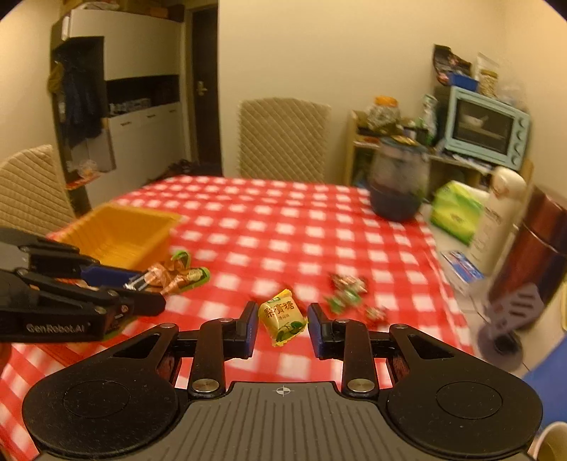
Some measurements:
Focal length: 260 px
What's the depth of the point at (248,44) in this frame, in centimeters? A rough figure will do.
113 centimeters
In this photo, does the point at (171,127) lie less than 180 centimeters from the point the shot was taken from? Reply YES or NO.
NO
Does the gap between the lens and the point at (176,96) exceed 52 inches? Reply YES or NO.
YES
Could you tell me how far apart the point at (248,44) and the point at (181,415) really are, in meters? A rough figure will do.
1.57 meters
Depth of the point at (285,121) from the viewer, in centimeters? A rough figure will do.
113 centimeters
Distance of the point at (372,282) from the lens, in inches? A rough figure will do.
14 inches
